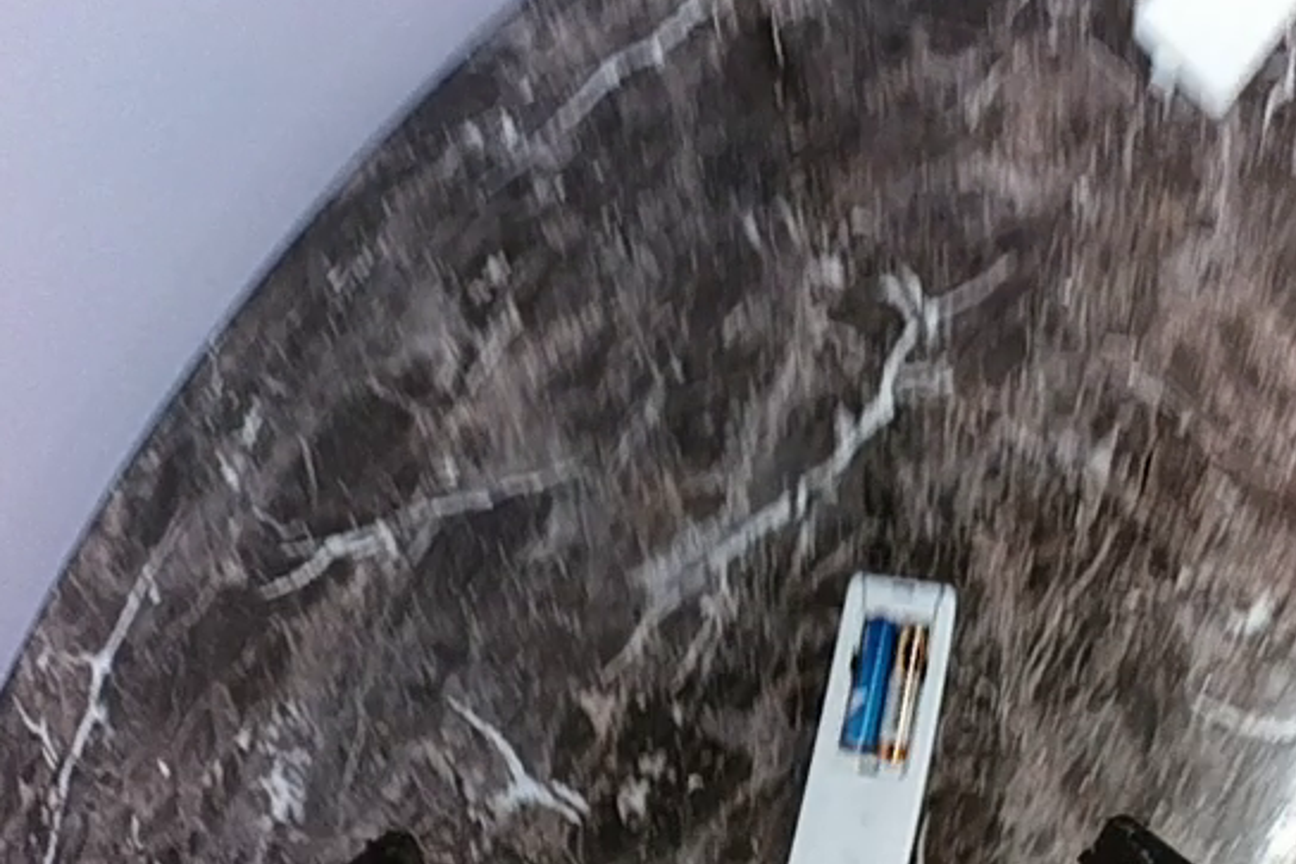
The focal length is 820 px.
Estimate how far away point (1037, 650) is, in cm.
25.5
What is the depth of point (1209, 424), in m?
0.28
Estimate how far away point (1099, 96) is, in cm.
35.8
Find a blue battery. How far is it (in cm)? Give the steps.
Position in the image: (875, 658)
Edge pixels: (856, 752), (885, 619)
Apparent span = sqrt((885 - 856)**2 + (752 - 619)**2) = 136 px
Real span ~ 4.3 cm
Depth = focal length * real span / apparent span = 820 * 4.3 / 136 = 25.9 cm
